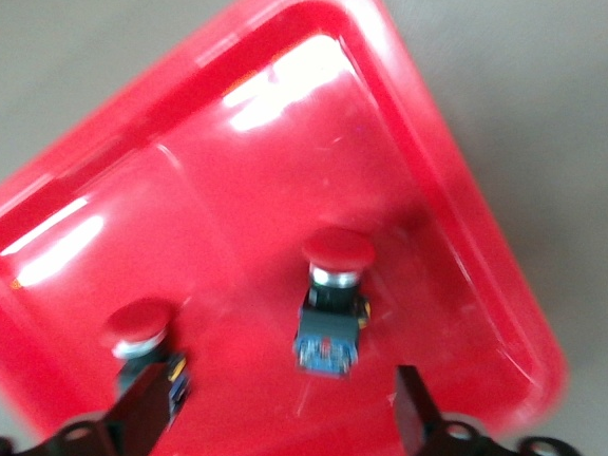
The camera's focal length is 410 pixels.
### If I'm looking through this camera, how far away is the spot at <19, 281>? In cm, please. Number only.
28.5

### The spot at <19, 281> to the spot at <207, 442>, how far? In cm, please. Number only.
17.7

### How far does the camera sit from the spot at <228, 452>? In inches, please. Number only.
12.1

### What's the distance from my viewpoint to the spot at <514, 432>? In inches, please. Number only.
10.3

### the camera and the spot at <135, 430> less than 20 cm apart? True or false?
true

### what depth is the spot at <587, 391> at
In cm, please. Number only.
24.7

